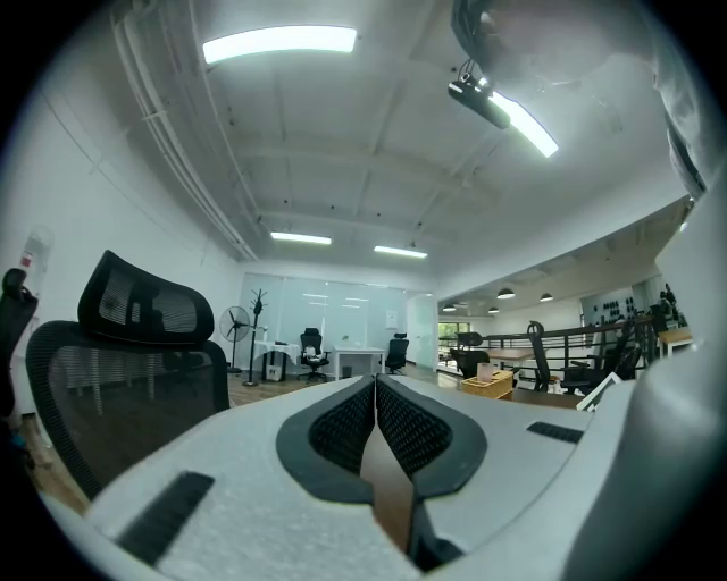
Question: Find the distance between the point at (403,355) and the camera. Give it in feet.
Answer: About 12.5 ft.

Question: How far is the point at (462,215) from me, looking through this camera? Give it in feet.
Answer: About 11.4 ft.

Question: Measure the point at (395,159) to the point at (290,291), straight line. Give it in feet.
Answer: About 11.5 ft.

Question: Tell me if the point at (436,236) is farther away than the point at (395,159).
Answer: Yes.

Question: Checking: how far is the point at (484,299) from my camera right now? Give it in feet.
Answer: About 15.7 ft.

